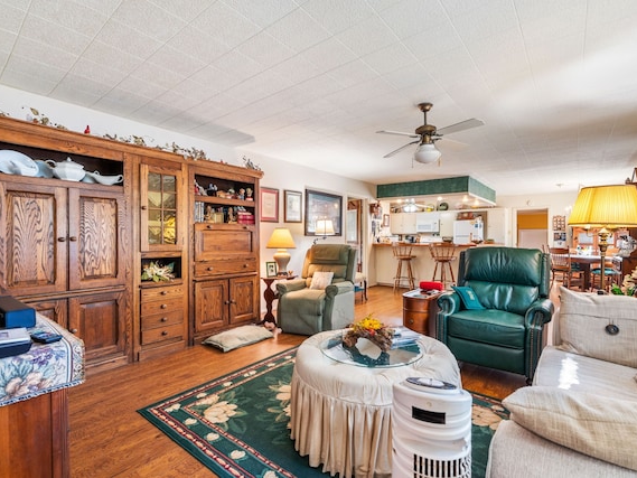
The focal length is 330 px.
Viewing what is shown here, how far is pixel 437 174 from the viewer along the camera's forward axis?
20.4ft

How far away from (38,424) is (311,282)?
134 inches

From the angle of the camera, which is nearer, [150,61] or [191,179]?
[150,61]

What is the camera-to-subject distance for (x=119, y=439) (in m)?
2.03

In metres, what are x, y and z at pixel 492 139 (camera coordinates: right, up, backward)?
(2.14, 1.23, -4.06)

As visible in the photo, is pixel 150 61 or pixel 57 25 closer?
pixel 57 25

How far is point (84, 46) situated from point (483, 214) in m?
9.11

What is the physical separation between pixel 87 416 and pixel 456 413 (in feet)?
8.06

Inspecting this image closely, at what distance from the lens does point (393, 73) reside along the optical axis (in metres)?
2.50

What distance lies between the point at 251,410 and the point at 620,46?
3.39 meters

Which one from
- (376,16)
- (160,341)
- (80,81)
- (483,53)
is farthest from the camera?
(160,341)

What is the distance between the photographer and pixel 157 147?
11.7 ft

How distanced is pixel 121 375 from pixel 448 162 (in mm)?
5079

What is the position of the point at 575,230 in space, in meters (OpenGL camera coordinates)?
(7.07, 0.25, -9.01)

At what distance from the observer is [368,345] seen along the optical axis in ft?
7.26

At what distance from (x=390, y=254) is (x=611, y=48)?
5.74 meters

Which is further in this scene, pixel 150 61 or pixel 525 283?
pixel 525 283

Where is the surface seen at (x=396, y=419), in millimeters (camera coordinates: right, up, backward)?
(241, -552, -1020)

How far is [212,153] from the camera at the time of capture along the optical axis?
14.2 ft

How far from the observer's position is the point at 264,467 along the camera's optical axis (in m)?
1.75

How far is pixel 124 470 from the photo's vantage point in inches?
69.6

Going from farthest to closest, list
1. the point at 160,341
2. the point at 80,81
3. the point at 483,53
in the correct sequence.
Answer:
the point at 160,341 > the point at 80,81 > the point at 483,53

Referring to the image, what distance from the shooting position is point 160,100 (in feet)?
10.0
